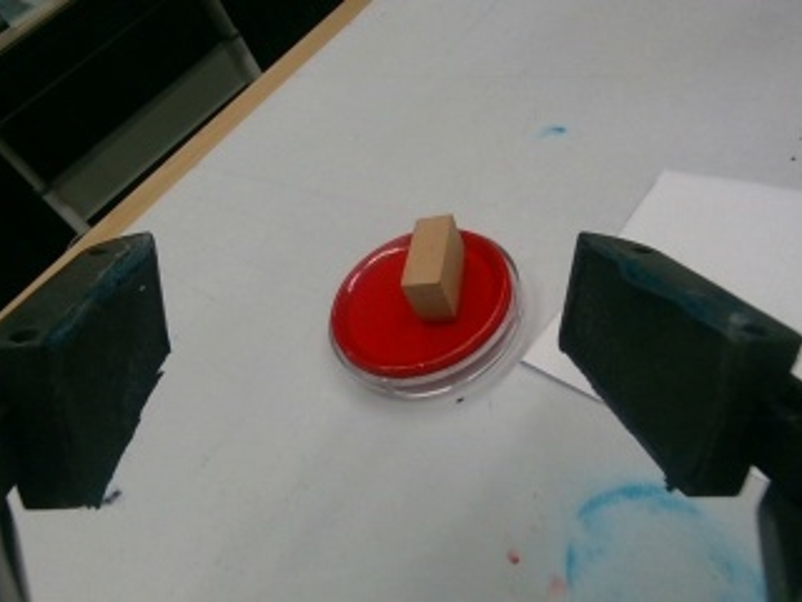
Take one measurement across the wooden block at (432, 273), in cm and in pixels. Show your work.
Physical span ≈ 4.0 cm
Edges: (432, 216), (432, 319)
Span in the image = 319 − 216 = 103 px
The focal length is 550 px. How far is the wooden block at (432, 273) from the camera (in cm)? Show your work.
Distance = focal length × physical span ÷ span in the image = 550 × 4.0 ÷ 103 = 21.4 cm
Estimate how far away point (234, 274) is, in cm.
31.5
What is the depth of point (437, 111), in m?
0.334
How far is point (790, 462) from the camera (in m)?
0.066
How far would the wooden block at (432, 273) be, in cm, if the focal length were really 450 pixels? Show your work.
Distance = focal length × physical span ÷ span in the image = 450 × 4.0 ÷ 103 = 17.5 cm
